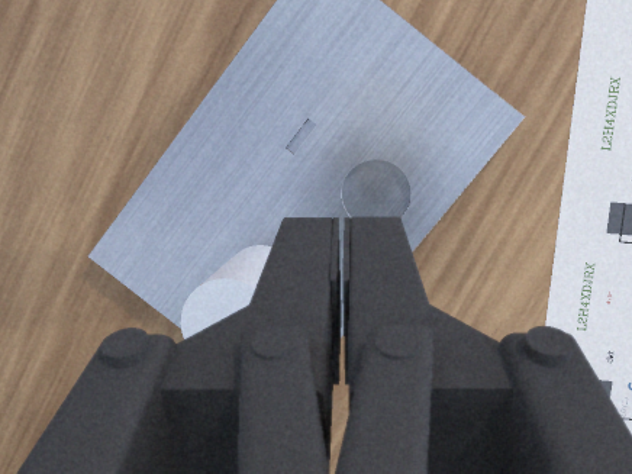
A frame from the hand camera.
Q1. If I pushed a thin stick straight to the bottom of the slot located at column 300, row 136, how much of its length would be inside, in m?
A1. About 0.004 metres

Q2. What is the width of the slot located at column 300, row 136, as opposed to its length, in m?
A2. About 0.004 metres

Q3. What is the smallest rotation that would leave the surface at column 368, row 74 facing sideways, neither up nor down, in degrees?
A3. About 90 deg

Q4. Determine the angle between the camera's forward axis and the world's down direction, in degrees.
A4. About 11 deg

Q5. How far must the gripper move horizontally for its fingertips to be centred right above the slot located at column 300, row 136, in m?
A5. About 0.032 metres

